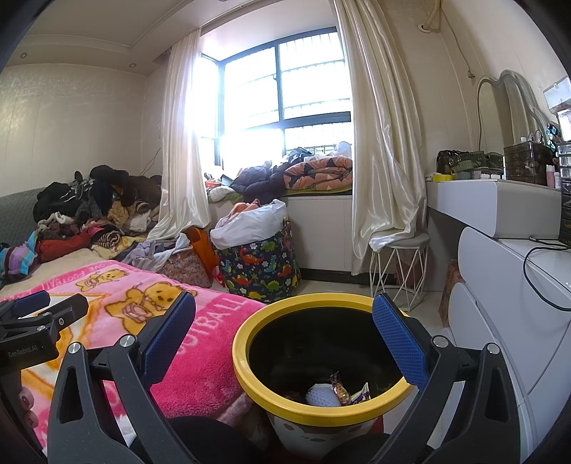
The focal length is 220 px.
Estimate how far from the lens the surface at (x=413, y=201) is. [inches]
40.8 inches.
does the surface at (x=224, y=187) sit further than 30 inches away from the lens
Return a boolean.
True
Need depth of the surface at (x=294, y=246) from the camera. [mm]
1668 millimetres.
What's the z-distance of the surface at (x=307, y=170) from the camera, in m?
1.539 metres.
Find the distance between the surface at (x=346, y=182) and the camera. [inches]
55.2 inches.
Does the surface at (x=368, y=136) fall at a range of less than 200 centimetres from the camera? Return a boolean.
True
